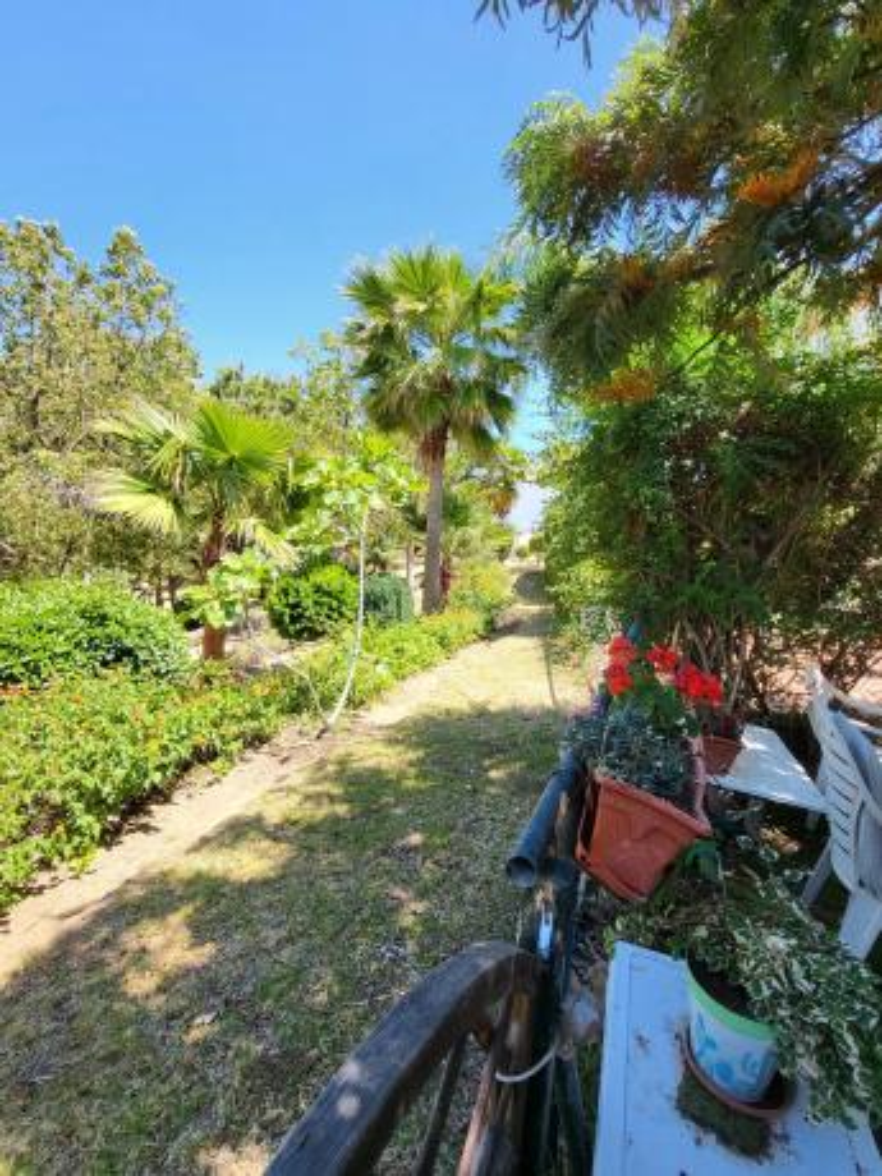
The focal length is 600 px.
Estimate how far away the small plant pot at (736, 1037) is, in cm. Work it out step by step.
Edge pixels: (687, 966), (757, 1102)
True span ≈ 27.7 cm
Apparent span = √((757 − 687)² + (1102 − 966)²) = 153 px
Distance from the camera = focal length × true span / apparent span = 600 × 27.7 / 153 = 108.6 cm
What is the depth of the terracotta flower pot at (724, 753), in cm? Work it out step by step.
Edge pixels: (719, 736), (719, 775)
True span ≈ 20.0 cm
Apparent span = 775 − 736 = 39 px
Distance from the camera = focal length × true span / apparent span = 600 × 20.0 / 39 = 307.7 cm
